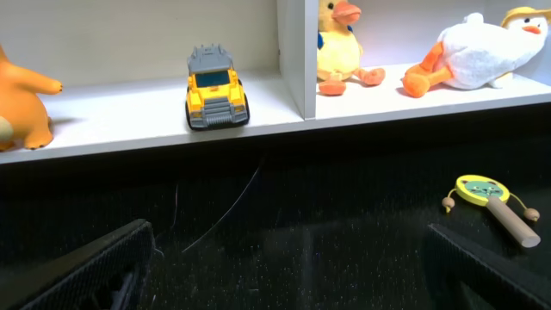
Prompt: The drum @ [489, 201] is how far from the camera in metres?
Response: Roughly 0.289 meters from the viewpoint.

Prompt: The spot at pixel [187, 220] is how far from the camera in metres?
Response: Roughly 0.319 meters from the viewpoint.

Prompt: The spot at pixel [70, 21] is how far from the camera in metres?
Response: Roughly 0.381 meters from the viewpoint.

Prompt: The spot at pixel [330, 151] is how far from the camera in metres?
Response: Roughly 0.426 meters from the viewpoint.

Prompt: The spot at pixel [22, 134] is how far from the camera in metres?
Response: Roughly 0.280 meters from the viewpoint.

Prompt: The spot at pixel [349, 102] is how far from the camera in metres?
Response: Roughly 0.327 meters from the viewpoint.

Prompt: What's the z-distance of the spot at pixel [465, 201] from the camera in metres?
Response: Estimated at 0.320 meters.

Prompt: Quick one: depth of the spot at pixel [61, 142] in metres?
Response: I'd say 0.292 meters.

